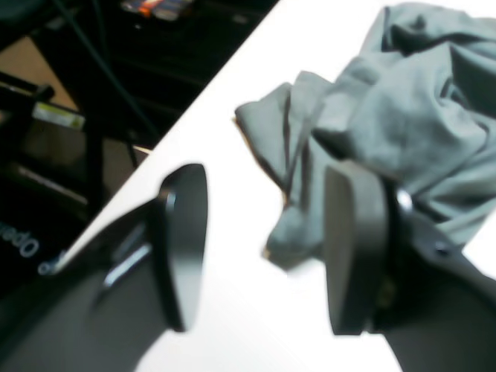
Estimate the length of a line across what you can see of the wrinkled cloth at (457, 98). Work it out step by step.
True span ≈ 17.0 cm
Endpoints: (446, 8), (475, 233)
Span in the image = sqrt((475 - 446)^2 + (233 - 8)^2) = 227 px
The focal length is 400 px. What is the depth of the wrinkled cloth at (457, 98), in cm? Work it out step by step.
Distance = focal length * true span / span in the image = 400 * 17.0 / 227 = 30.0 cm
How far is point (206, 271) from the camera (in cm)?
30.6
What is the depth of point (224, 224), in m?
0.33
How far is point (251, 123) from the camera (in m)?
0.37
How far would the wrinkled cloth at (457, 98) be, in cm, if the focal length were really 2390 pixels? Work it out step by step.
Distance = focal length * true span / span in the image = 2390 * 17.0 / 227 = 179.0 cm
